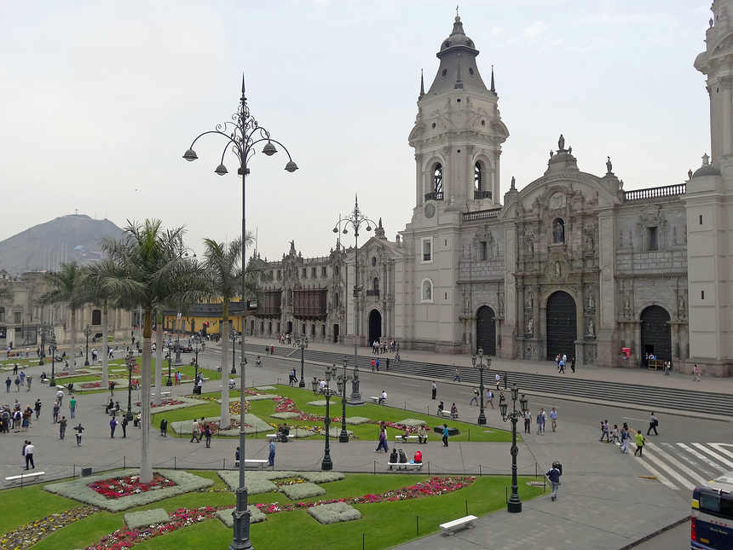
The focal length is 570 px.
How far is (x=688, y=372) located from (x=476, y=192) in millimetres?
30205

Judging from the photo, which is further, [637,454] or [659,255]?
[659,255]

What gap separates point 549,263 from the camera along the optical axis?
53679 mm

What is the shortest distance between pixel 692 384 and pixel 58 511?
3861cm

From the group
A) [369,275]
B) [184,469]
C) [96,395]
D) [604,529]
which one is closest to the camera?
[604,529]

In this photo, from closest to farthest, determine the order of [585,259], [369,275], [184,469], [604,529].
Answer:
[604,529], [184,469], [585,259], [369,275]

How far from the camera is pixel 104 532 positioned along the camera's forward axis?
17.1 m

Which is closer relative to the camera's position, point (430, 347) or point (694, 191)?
point (694, 191)

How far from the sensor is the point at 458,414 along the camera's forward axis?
115 feet

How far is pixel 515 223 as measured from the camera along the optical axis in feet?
185

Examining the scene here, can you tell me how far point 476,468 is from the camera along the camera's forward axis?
24351 millimetres

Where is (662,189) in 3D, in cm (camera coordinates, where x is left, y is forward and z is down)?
(-2408, 4693, -697)

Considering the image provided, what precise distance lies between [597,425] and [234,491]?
2108 centimetres

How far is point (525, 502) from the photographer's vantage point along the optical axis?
20.4 meters

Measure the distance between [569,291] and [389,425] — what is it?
27336mm

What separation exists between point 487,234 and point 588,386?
21861 mm

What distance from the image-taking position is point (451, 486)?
2189 cm

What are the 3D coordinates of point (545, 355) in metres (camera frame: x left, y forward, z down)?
(-16.78, 54.37, 7.50)

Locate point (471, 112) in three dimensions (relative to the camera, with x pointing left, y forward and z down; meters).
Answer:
(-11.71, 63.28, -18.09)

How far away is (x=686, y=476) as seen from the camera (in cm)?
2349

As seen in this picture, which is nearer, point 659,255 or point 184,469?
point 184,469

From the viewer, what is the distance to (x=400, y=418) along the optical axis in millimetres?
34392

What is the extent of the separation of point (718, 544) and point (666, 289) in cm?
3493
